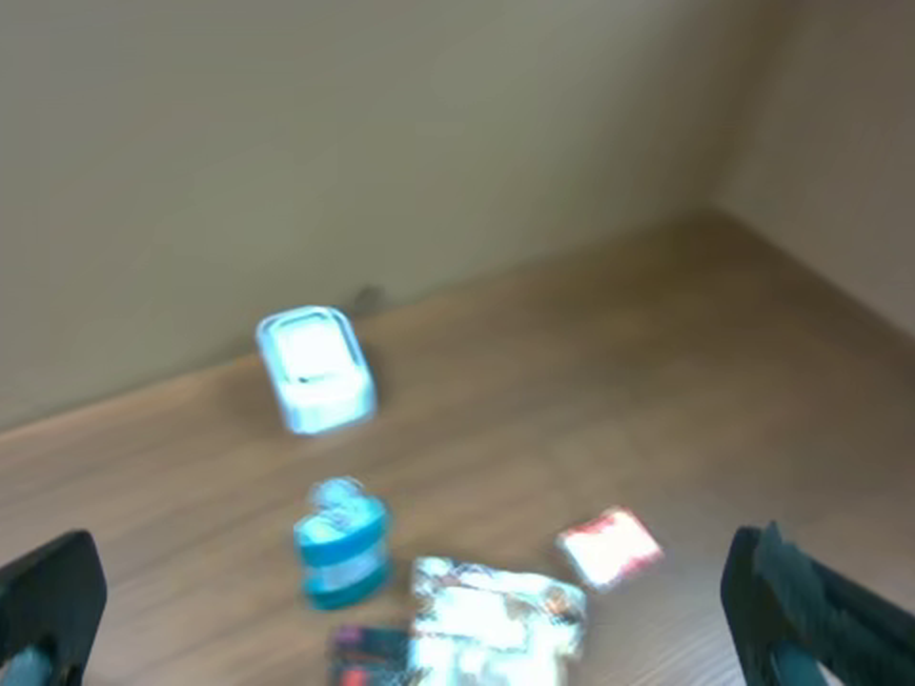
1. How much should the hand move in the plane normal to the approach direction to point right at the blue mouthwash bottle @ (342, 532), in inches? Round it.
Left by 2 inches and down by 11 inches
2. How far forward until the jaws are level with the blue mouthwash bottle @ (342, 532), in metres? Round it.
0.30 metres
